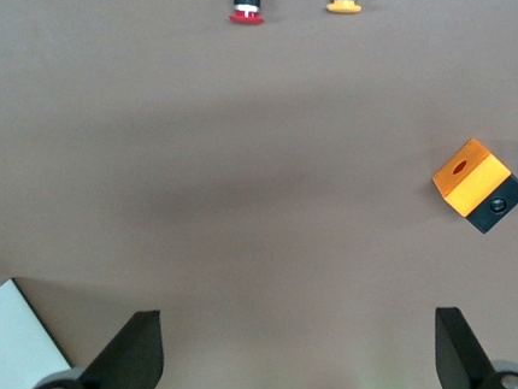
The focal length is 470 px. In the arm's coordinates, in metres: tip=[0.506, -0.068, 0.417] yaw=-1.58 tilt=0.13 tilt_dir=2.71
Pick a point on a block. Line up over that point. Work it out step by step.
Block: pixel (480, 184)
Spot straight below the gripper: (335, 115)
Gap right in the picture ≈ 0.162 m
Gap up in the picture ≈ -0.066 m
Picture right, in the arm's axes = (cos(yaw), sin(yaw)) = (cos(-1.58), sin(-1.58)) = (-0.009, -1.000)
Picture up, in the arm's axes = (-sin(yaw), cos(yaw)) = (1.000, -0.009)
Move = gap right · picture right + gap up · picture up = 0.162 · (-0.009, -1.000) + (-0.066) · (1.000, -0.009) = (-0.067, -0.161) m
New position = tip + move = (0.506, -0.068) + (-0.067, -0.161) = (0.439, -0.229) m
Length of the move = √((-0.067)² + (-0.161)²) = 0.174 m
Already lined up (within 0.02 m)? 0.174 ≥ 0.02, so no
